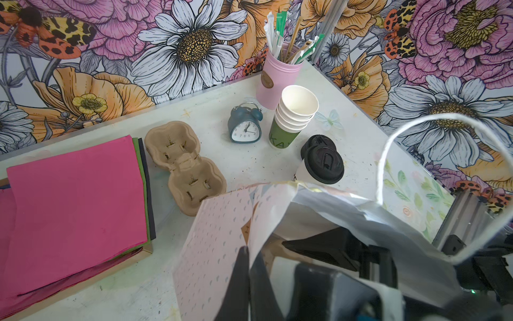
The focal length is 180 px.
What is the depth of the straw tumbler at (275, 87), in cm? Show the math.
Real span ≈ 14.6 cm
Edges: (269, 109), (283, 62)
Span in the image = sqrt((283 - 269)^2 + (109 - 62)^2) = 49 px
Distance = focal length * real span / span in the image = 180 * 14.6 / 49 = 53.6 cm
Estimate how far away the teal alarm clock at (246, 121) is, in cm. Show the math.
Real span ≈ 8.0 cm
Edges: (228, 120), (259, 123)
Span in the image = sqrt((259 - 228)^2 + (123 - 120)^2) = 31 px
Distance = focal length * real span / span in the image = 180 * 8.0 / 31 = 46.5 cm
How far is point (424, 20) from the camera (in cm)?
53.2
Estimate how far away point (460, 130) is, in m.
0.563
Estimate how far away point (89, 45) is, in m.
0.356
